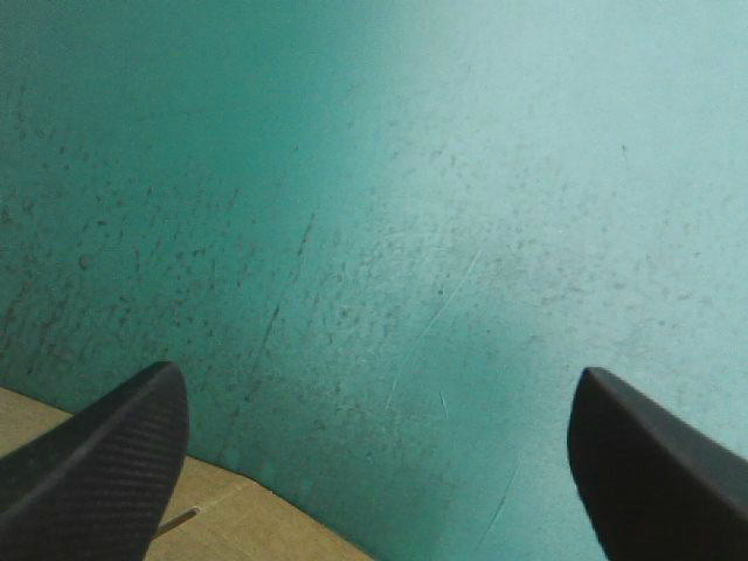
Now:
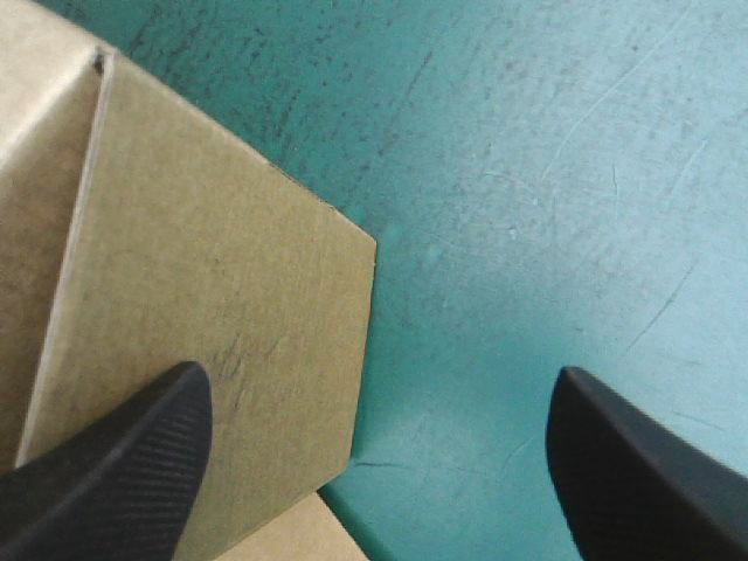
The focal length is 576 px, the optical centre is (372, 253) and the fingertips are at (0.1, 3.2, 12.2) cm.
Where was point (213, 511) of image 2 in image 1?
out of view
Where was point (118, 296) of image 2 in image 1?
out of view
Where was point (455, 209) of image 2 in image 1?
[318, 443]
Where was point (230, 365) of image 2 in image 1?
out of view
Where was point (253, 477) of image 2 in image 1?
out of view
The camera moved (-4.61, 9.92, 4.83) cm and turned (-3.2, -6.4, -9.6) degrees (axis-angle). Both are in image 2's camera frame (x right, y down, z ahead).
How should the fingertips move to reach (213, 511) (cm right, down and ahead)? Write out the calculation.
Match in image 1: out of view, so can't triangulate
Estimated depth ≈ 14.2 cm
Right of the camera = (x - centre x) · depth / focal length = (213 - 372) · 14.2 / 576 = -3.9 cm
Down from the camera = (y - centre y) · depth / focal length = (511 - 253) · 14.2 / 576 = 6.4 cm
Offset = (right, down, depth) - fingertips = (-3.9, 6.4, 14.2) - (0.1, 3.2, 12.2) = (-4.0, 3.2, 2.0) cm
Would the fingertips close on that exact spot? no
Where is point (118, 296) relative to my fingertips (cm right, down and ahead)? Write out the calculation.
Match in image 1: out of view, so can't triangulate
Estimated depth ≈ 10.3 cm
Right of the camera = (x - centre x) · depth / focal length = (118 - 372) · 10.3 / 576 = -4.5 cm
Down from the camera = (y - centre y) · depth / focal length = (296 - 253) · 10.3 / 576 = 0.8 cm
Offset = (right, down, depth) - fingertips = (-4.5, 0.8, 10.3) - (0.1, 3.2, 12.2) = (-4.6, -2.4, -1.9) cm
Would the fingertips close on that exact spot? no
